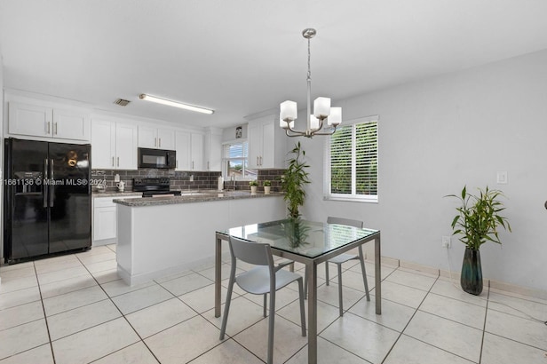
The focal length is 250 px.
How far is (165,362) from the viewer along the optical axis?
160cm

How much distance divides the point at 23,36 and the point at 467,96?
4.28 metres

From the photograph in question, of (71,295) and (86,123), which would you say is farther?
(86,123)

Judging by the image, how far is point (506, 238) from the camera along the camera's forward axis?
8.41ft

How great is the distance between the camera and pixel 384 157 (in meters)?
3.40

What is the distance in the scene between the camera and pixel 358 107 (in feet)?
12.0

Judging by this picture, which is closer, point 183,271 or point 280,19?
point 280,19

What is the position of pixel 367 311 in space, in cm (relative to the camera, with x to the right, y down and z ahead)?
(82, 113, 221)

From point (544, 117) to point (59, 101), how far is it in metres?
5.97

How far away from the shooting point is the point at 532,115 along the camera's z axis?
2.42m

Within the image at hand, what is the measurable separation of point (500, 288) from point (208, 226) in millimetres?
3370

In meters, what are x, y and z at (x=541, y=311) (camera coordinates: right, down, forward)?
(2.33, 1.12, 2.18)

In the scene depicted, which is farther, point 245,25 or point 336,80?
point 336,80

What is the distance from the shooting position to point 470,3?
175cm

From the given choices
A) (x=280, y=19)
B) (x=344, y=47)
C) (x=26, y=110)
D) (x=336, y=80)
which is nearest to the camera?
(x=280, y=19)

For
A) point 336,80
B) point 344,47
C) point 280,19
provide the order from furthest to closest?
1. point 336,80
2. point 344,47
3. point 280,19

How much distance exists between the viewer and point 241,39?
7.32 feet

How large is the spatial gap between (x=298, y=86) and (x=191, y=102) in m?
1.76

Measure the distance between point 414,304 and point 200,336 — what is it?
188cm

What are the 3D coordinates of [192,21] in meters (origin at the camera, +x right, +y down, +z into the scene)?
(-0.63, -1.24, 1.99)

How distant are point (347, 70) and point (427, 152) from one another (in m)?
1.37

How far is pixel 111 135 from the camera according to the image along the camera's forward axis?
4.68 m

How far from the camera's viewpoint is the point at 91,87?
3.38m
